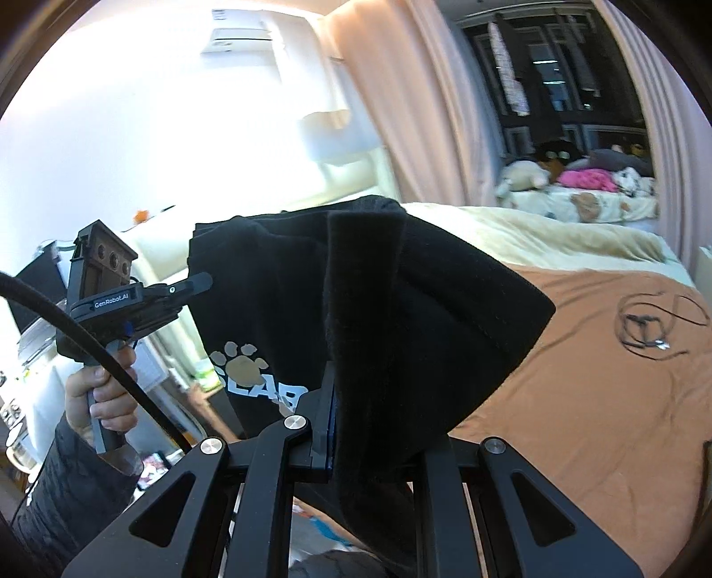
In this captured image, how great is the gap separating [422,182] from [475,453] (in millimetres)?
1891

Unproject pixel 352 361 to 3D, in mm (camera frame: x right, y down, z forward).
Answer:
(0, 15, 67)

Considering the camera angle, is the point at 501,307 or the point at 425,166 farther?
the point at 425,166

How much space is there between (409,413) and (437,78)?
6.125 feet

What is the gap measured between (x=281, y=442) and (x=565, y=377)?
649 millimetres

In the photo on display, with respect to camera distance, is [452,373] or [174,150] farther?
[174,150]

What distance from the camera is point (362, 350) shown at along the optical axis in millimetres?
67

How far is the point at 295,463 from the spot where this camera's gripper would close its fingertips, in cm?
6.2

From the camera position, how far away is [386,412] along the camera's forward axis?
2.91 inches

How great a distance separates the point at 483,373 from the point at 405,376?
23 mm

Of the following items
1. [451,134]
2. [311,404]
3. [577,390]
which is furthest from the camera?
[451,134]

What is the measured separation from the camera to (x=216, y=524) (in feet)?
0.158

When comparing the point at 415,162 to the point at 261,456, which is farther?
the point at 415,162

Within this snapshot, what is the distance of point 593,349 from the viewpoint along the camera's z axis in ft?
1.669

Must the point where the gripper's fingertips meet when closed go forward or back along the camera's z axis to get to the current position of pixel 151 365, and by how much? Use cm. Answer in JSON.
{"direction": "forward", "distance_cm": 52.6}

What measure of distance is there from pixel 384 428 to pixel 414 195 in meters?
1.927

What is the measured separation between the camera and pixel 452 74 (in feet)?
3.806

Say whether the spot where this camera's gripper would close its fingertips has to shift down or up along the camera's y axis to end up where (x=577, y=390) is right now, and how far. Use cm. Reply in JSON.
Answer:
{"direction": "down", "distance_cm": 15.1}

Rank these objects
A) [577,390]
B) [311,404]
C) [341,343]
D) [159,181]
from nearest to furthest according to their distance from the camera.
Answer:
[341,343]
[311,404]
[577,390]
[159,181]

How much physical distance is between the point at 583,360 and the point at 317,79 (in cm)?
187.6

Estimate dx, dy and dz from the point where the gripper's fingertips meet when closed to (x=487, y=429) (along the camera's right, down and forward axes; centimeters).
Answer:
(25.0, 20.7, 32.1)

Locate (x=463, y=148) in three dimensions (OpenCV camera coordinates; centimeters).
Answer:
(65.0, -89.8, 140.8)

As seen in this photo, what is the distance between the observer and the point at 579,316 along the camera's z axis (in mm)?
623

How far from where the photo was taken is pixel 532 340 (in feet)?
0.236

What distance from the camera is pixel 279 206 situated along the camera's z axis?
1.299 m

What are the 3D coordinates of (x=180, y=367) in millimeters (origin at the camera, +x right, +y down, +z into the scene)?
(-643, 250, 887)

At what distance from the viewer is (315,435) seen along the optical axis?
3.05 inches
